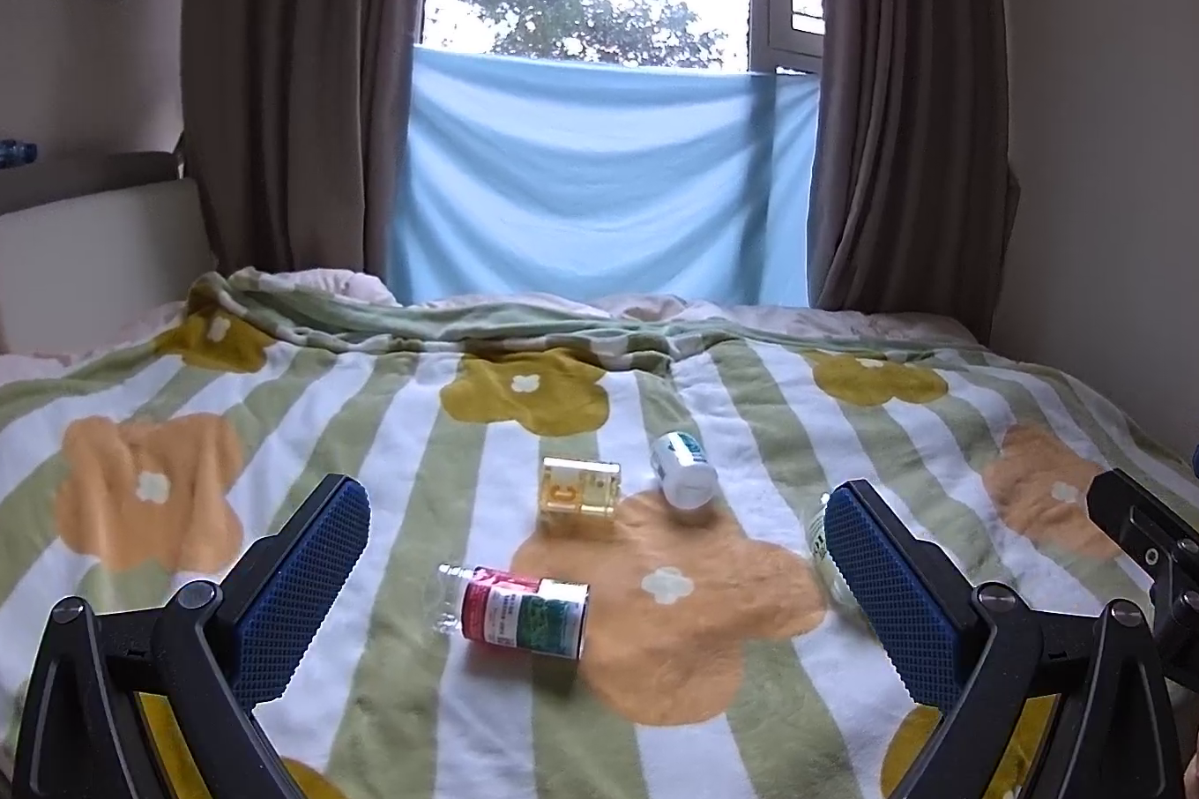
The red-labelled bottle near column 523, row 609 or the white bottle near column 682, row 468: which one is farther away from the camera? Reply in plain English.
Of the two, the red-labelled bottle near column 523, row 609 and the white bottle near column 682, row 468, the farther is the white bottle.

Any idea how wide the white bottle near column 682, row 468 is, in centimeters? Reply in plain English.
The true width of the white bottle near column 682, row 468 is 5.6 centimeters.

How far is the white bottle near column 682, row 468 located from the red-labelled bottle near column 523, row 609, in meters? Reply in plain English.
From the white bottle near column 682, row 468 to the red-labelled bottle near column 523, row 609 it is 0.256 meters.

